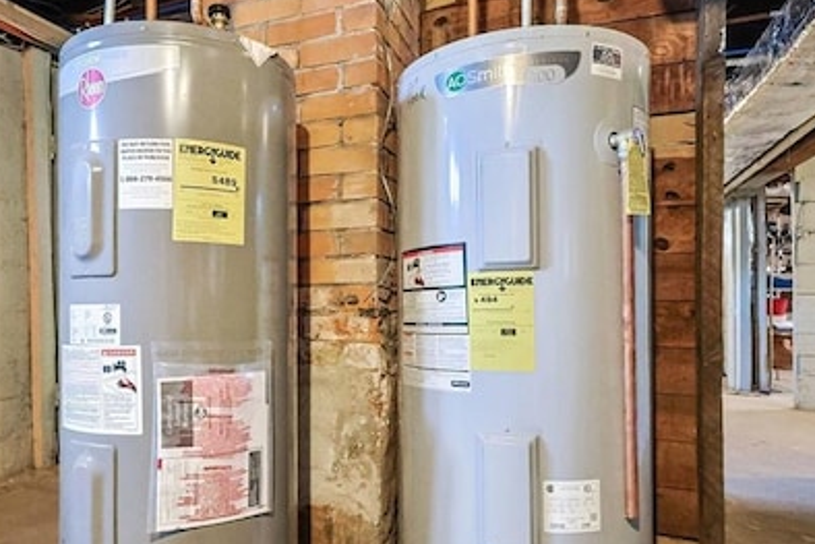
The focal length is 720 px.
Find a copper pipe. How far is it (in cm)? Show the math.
Position in the image: (629, 373)
Opposite edges: (625, 216), (631, 522)
Size in pixels = √((631 - 625)² + (522 - 216)²) = 306 px
True size ≈ 53.3 cm
Distance = focal length × true size / size in pixels = 720 × 53.3 / 306 = 125.4 cm
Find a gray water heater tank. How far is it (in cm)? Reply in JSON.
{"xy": [176, 352], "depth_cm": 115.6}
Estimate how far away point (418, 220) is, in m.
1.358
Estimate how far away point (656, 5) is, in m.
1.606
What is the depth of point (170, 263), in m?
1.151
